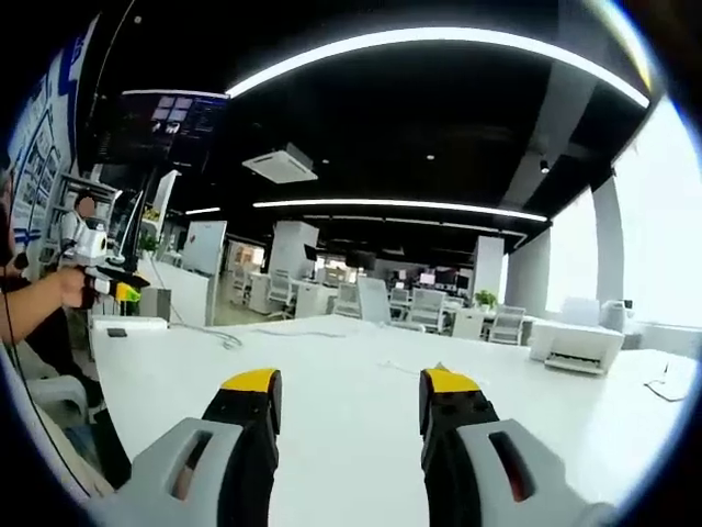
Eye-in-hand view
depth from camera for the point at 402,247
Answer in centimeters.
513.1 centimeters
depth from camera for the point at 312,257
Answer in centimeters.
478.5 centimeters
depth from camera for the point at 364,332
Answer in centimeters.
94.5 centimeters
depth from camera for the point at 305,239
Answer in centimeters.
500.7 centimeters
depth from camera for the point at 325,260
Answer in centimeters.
516.8 centimeters
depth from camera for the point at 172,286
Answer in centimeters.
152.8 centimeters
